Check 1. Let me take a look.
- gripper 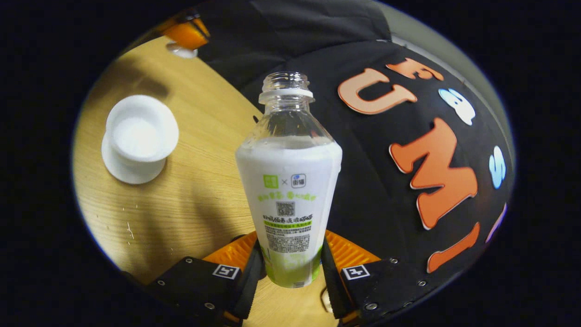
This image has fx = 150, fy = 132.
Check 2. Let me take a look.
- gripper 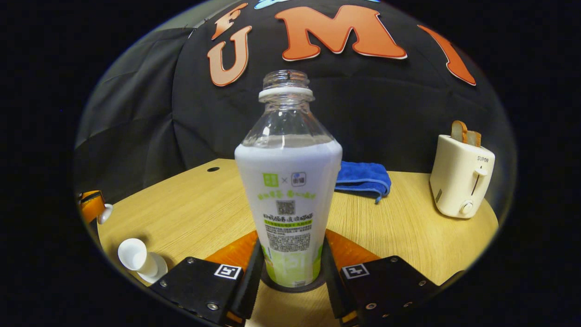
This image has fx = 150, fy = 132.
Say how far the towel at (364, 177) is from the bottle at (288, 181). approx 0.274m
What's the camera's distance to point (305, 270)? 0.095m.
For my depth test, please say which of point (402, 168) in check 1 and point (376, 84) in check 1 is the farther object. The more distant is point (376, 84) in check 1.
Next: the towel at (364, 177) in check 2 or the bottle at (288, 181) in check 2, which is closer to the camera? The bottle is closest.
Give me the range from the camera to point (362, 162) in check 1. Approximately 0.409m.
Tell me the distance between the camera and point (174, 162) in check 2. 0.655m, roughly.
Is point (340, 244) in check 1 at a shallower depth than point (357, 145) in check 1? yes
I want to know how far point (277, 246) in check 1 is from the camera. I'd say 0.085m.
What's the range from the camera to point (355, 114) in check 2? 0.337m from the camera.
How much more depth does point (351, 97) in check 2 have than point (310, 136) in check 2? 0.248m farther.
